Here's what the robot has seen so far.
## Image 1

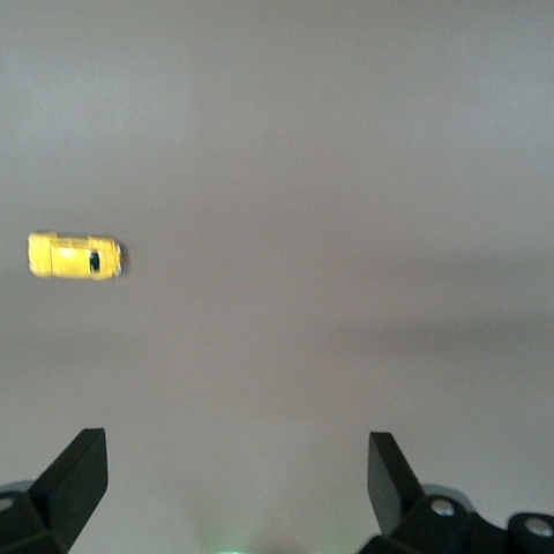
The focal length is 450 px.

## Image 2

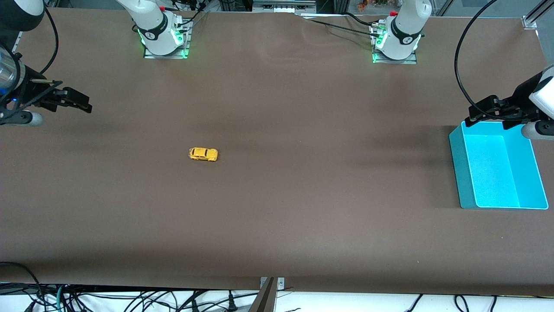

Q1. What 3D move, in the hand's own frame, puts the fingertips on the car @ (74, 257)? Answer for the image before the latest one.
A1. 8.1 inches to the left, 1.8 inches up, 13.5 inches forward

